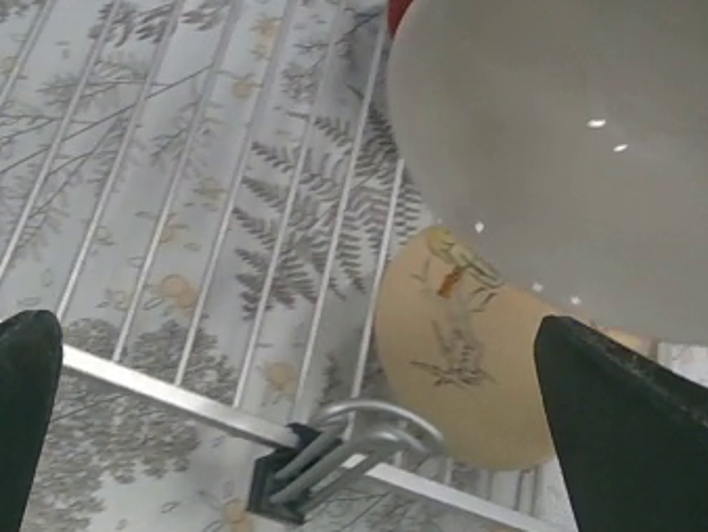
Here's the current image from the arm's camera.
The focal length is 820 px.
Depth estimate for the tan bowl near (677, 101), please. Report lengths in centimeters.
18.3 cm.
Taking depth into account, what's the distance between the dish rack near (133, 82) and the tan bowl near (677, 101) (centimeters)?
25.6 cm.
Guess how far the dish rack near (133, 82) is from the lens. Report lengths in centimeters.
36.7 cm.
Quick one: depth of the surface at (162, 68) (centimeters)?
37.6 cm.
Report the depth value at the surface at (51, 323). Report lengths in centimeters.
14.6 cm.
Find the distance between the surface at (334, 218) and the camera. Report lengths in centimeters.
39.8 cm.
